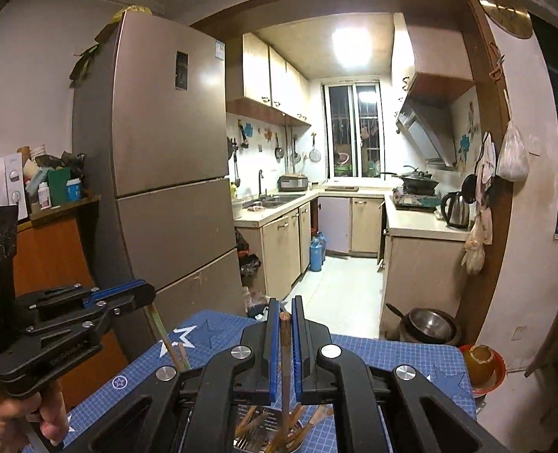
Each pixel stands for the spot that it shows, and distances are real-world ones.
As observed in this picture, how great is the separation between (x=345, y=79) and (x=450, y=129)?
6.066ft

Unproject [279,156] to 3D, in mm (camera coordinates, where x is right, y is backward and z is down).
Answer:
(1, -3056, -893)

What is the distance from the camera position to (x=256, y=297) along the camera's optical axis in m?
1.678

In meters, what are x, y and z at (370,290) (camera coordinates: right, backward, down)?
(0.845, -2.097, 0.586)

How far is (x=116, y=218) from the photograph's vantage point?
662 millimetres

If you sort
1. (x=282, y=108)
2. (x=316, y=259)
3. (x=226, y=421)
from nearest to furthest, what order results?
(x=226, y=421), (x=282, y=108), (x=316, y=259)

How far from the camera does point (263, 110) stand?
2072 mm

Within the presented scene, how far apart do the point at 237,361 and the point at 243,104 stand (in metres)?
2.035

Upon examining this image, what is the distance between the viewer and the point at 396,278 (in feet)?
4.234

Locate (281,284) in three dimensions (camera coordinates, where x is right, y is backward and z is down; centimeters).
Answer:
(2.0, -194.2, 46.6)

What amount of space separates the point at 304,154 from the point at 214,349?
9.793ft

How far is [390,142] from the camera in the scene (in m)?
2.793

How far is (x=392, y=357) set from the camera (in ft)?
1.495

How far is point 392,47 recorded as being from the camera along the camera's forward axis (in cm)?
169.3

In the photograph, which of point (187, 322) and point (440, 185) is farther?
point (440, 185)

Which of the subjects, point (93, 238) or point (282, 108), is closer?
point (93, 238)

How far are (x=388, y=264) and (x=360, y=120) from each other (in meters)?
2.362

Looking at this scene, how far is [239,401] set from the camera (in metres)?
0.063

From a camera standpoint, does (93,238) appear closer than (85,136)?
No

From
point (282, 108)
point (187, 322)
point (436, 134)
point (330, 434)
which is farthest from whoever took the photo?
point (282, 108)

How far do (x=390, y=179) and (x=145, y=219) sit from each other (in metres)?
2.954

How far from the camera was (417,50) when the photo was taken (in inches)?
35.83

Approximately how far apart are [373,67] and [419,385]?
3179 millimetres
